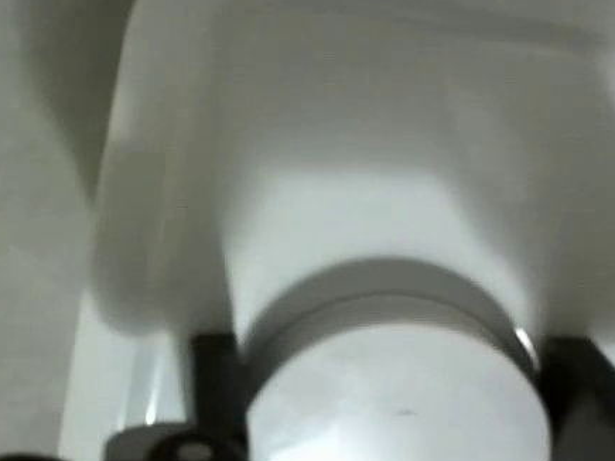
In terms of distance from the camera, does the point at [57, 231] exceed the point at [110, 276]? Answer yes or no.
Yes.

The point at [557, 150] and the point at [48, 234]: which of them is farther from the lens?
The point at [48, 234].

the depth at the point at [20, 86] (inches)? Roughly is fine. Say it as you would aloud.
Twelve inches.

